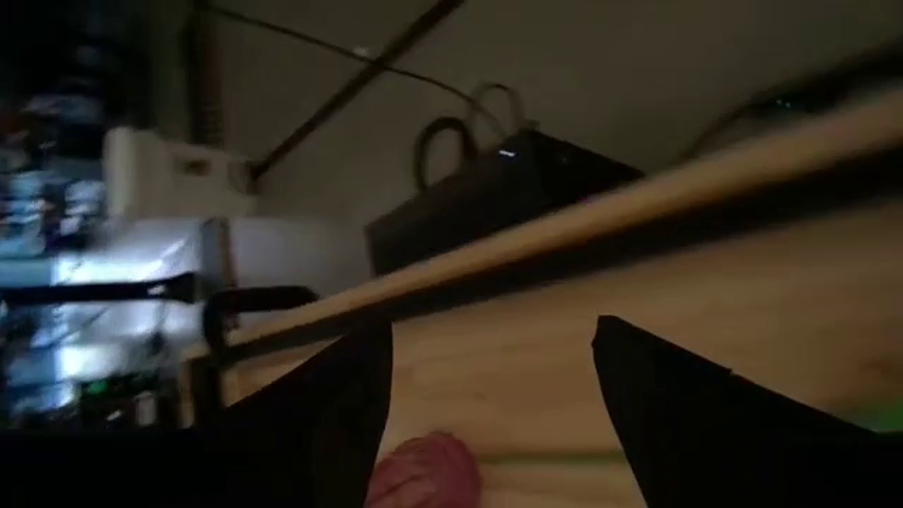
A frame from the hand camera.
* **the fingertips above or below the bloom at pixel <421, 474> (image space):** Above.
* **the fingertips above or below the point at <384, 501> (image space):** Above.
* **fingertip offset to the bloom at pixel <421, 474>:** Left: 3.5 centimetres, then down: 19.8 centimetres, then forward: 14.8 centimetres.
